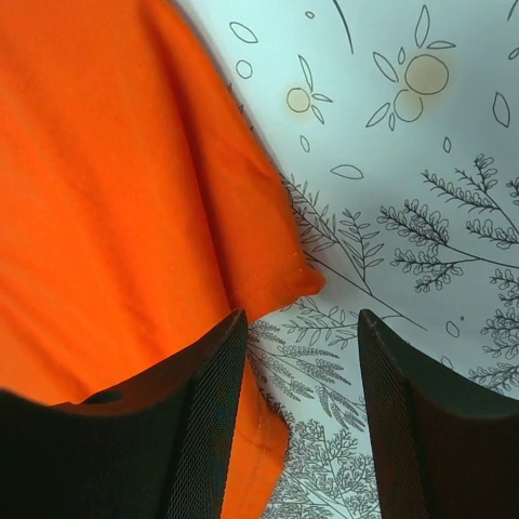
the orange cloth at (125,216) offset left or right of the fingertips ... 8.0cm left
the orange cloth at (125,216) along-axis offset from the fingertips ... 5.7cm
